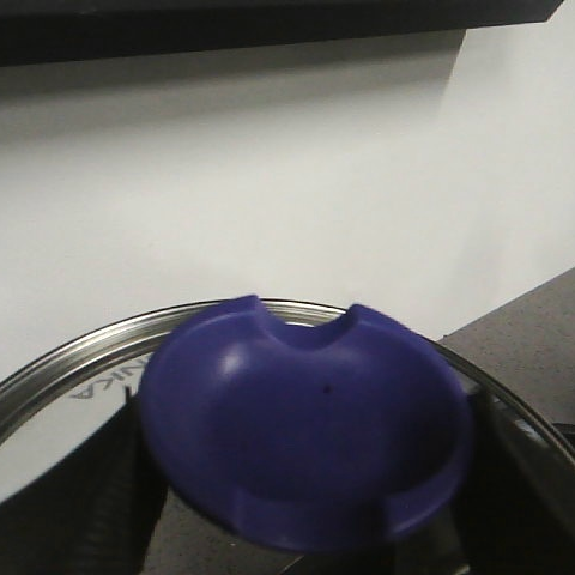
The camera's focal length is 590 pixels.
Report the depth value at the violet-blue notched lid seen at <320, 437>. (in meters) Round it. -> Roughly 0.11 m.
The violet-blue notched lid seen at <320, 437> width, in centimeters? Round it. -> Roughly 6 cm.
